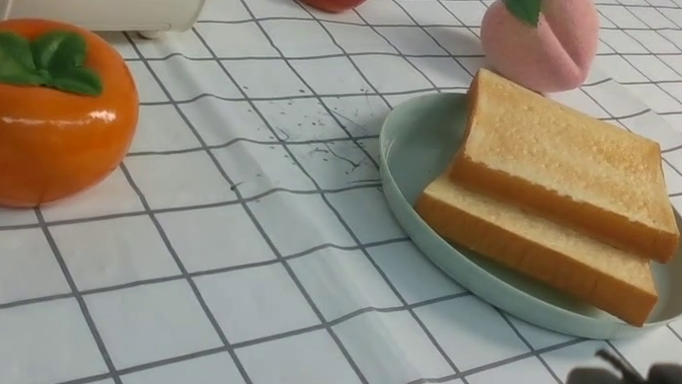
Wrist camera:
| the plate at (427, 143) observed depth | 51.5cm. |
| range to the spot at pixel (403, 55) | 60.7cm. |
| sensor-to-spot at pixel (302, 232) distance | 41.3cm. |
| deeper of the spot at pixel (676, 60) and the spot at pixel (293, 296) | The spot at pixel (676, 60). |
